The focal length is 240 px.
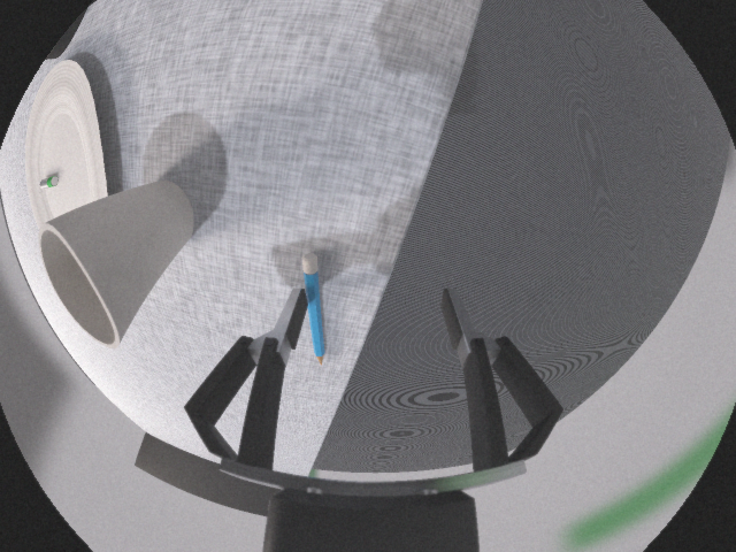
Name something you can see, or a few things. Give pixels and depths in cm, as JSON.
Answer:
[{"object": "cup", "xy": [120, 254], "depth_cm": 6.1}, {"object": "pencil", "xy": [314, 304], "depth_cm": 15.2}]

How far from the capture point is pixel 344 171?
11.5 cm

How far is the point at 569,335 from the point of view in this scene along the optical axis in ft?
4.111

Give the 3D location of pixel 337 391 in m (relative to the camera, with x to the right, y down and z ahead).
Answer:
(-0.032, 0.121, 0.232)

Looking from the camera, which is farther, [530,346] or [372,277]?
[530,346]

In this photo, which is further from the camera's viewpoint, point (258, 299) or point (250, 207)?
point (258, 299)

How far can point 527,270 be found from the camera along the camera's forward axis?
36.66 inches

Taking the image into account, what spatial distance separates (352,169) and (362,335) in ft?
0.393

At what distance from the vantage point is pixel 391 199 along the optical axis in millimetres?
124

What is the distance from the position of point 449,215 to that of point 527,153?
38.5 cm

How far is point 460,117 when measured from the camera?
0.601 metres

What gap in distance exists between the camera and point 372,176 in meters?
0.116

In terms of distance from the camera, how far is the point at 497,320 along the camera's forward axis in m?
1.098

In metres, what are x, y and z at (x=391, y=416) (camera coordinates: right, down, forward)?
(0.186, 1.113, 1.686)

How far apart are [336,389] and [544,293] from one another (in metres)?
1.227

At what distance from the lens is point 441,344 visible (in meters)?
1.175

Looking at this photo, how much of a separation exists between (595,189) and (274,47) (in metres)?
1.261

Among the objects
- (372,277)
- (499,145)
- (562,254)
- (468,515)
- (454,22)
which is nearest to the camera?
(468,515)
